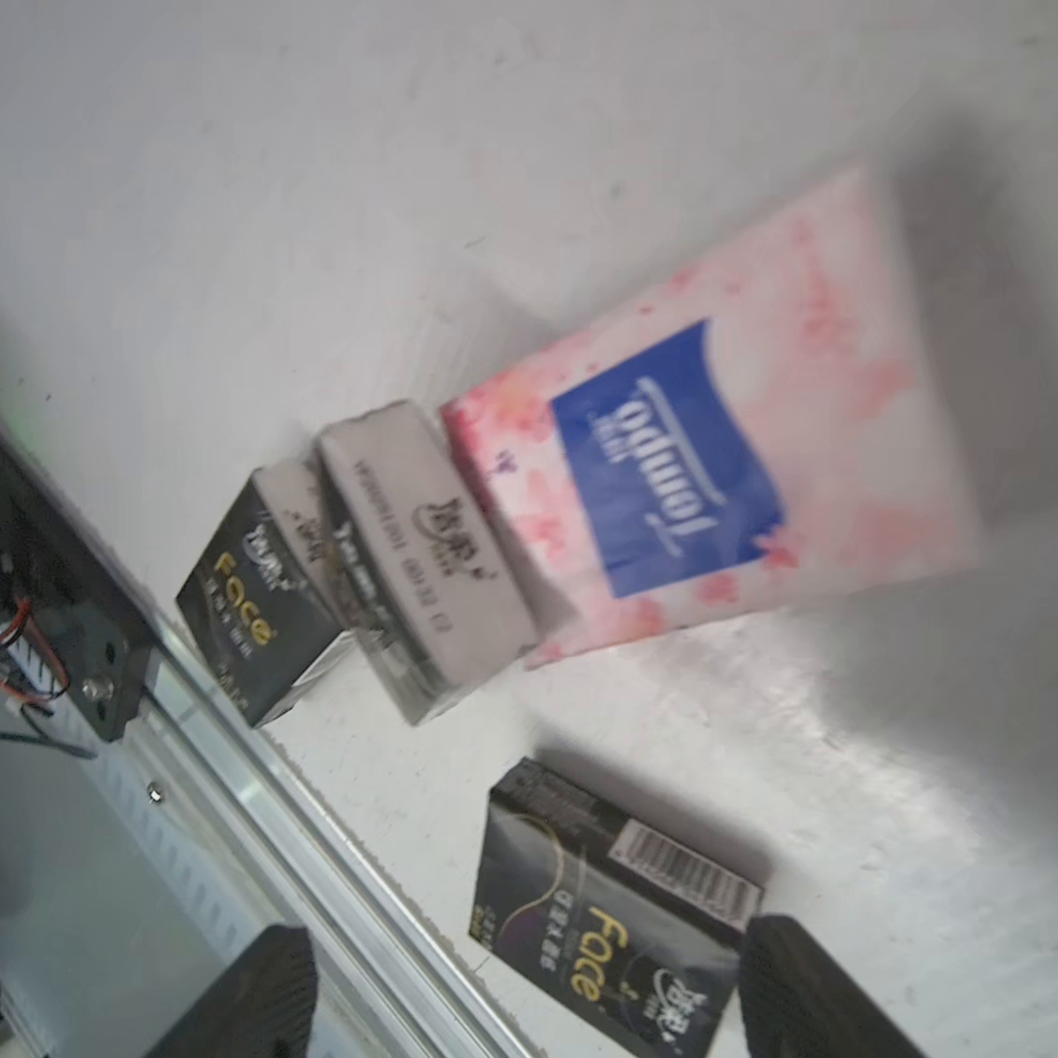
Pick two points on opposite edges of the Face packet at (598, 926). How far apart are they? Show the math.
Physical size ≈ 4.6 cm
Edges: (558, 1002), (652, 828)
Size in the image = √((652 - 558)² + (1002 - 828)²) = 198 px
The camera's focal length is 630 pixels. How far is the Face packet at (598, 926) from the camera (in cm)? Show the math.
Depth = focal length · physical size / size in the image = 630 · 4.6 / 198 = 14.6 cm
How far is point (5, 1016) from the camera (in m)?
0.512
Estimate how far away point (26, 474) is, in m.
0.252
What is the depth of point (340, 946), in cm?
22.7
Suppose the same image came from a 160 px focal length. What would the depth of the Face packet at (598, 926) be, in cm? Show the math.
Depth = focal length · physical size / size in the image = 160 · 4.6 / 198 = 3.7 cm
